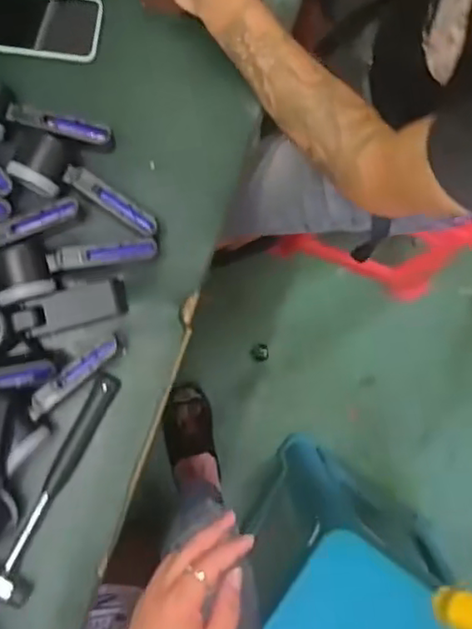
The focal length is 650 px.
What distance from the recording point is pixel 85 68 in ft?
2.212

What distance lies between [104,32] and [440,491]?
1.174 m

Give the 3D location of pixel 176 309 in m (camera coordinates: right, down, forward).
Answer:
(-0.065, -0.008, 0.684)

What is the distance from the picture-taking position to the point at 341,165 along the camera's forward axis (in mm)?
624

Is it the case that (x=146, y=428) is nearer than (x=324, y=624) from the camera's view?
Yes

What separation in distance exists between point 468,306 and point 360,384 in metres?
0.287

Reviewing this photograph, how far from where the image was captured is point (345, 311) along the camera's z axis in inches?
56.48

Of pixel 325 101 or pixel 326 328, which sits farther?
pixel 326 328

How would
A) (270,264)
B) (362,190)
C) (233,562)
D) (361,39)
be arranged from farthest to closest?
(270,264) > (361,39) > (362,190) > (233,562)

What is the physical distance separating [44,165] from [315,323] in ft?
2.919

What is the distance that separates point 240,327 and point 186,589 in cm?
90.4

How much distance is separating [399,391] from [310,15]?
836 millimetres

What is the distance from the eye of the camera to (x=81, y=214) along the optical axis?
2.180 feet

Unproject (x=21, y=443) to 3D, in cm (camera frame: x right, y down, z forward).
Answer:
(-20.7, 12.0, 62.3)

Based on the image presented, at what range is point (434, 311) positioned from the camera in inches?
56.35

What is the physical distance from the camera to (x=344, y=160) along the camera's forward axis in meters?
0.621

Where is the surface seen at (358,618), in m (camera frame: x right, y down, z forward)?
(0.172, 0.429, 0.983)

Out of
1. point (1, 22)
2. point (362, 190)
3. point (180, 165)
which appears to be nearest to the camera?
point (362, 190)

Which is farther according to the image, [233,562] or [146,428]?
[146,428]

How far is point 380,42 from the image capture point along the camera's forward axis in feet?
2.559

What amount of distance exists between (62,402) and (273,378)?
32.27 inches

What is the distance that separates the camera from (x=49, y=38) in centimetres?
112.0

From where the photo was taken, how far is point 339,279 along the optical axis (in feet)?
4.663
